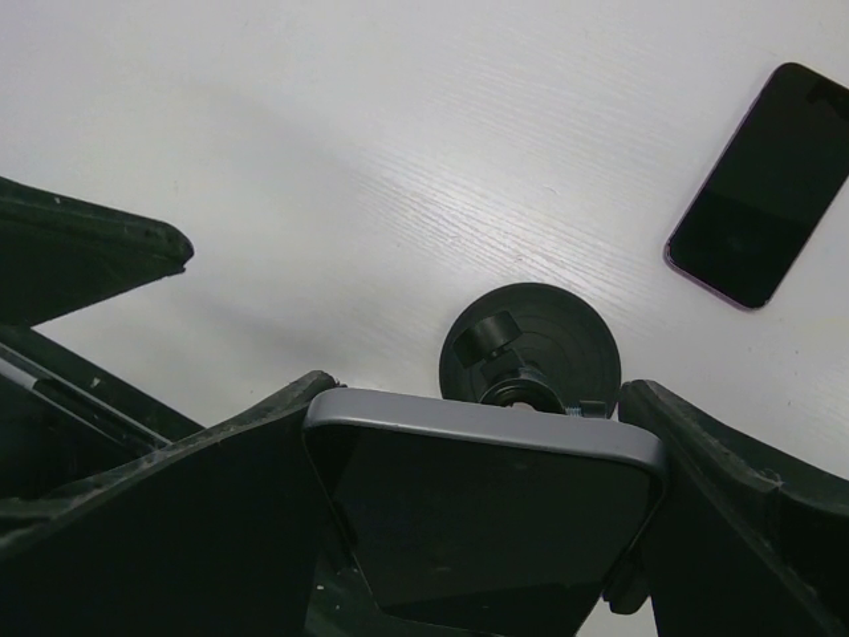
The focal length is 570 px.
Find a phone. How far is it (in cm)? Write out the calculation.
Position in the image: (811, 125)
Edge pixels: (708, 287), (836, 84)
Apparent size = sqrt((836 - 708)**2 + (287 - 84)**2) = 240 px
Real size ~ 14.7 cm
Depth = focal length * real size / apparent size = 570 * 14.7 / 240 = 34.9 cm
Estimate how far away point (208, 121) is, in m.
0.397
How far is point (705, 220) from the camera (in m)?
0.352
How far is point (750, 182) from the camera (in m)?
0.350
